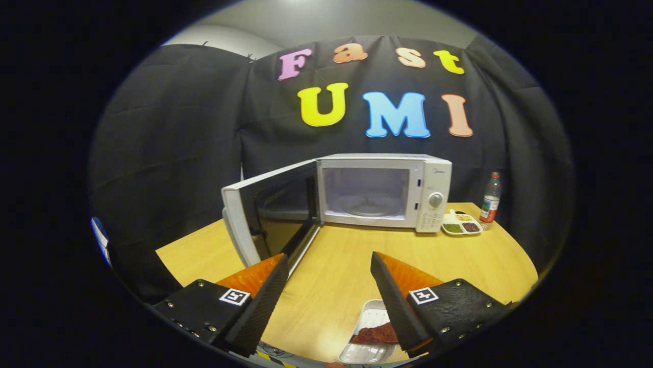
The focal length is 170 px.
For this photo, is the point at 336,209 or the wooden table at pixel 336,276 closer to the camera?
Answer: The closer one is the wooden table at pixel 336,276.
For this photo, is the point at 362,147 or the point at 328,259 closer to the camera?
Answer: The closer one is the point at 328,259.
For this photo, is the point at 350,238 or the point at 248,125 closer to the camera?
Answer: The closer one is the point at 350,238.
